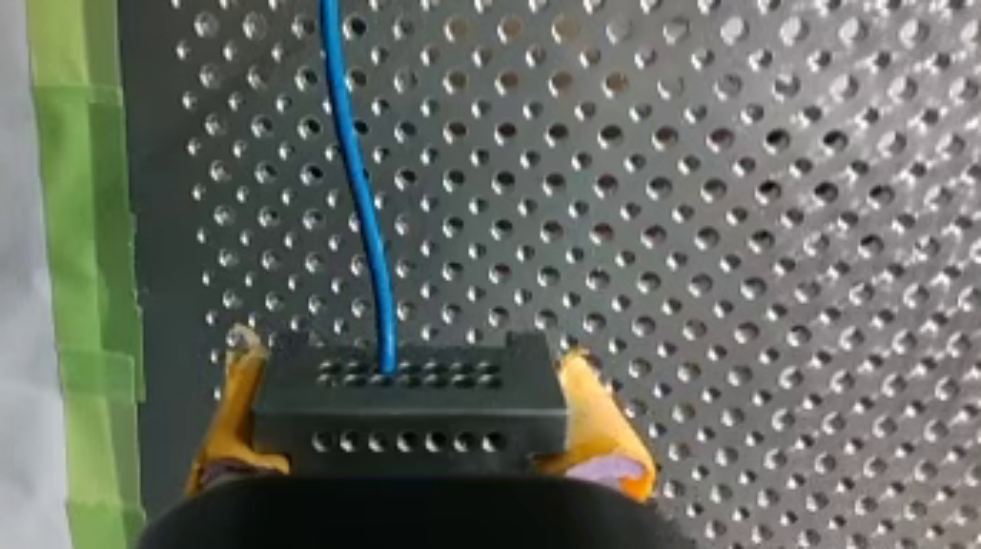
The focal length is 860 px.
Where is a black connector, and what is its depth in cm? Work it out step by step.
Location: (410, 433)
Edge pixels: (252, 410), (561, 402)
Size in pixels = √((561 − 252)² + (410 − 402)²) = 309 px
True size ≈ 4.0 cm
Depth = focal length × true size / size in pixels = 860 × 4.0 / 309 = 11.1 cm
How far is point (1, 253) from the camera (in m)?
0.404
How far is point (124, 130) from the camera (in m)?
0.366
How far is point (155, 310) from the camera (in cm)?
39.8
